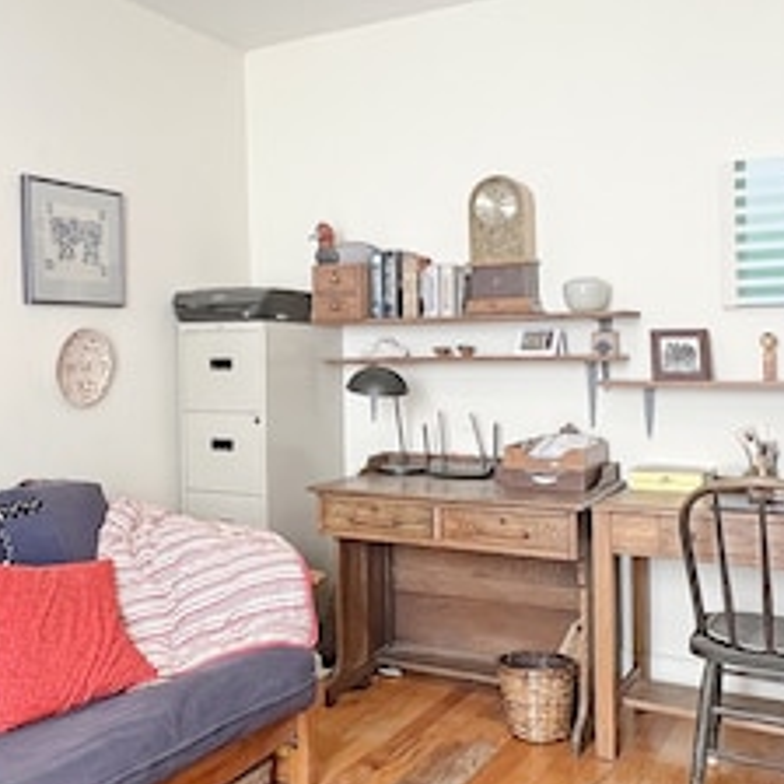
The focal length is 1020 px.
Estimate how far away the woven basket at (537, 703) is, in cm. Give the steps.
Endpoints: (537, 650), (537, 745)
Physical size ≈ 29.8 cm
Size in the image = 745 - 650 = 95 px
Depth = focal length × physical size / size in the image = 1020 × 29.8 / 95 = 320.0 cm
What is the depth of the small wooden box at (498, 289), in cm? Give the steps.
Endpoints: (465, 289), (540, 290)
Physical size ≈ 26.6 cm
Size in the image = √((540 - 465)² + (290 - 289)²) = 75 px
Depth = focal length × physical size / size in the image = 1020 × 26.6 / 75 = 361.8 cm
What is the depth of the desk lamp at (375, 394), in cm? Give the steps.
Endpoints: (370, 363), (398, 475)
Physical size ≈ 41.6 cm
Size in the image = √((398 - 370)² + (475 - 363)²) = 115 px
Depth = focal length × physical size / size in the image = 1020 × 41.6 / 115 = 369.0 cm
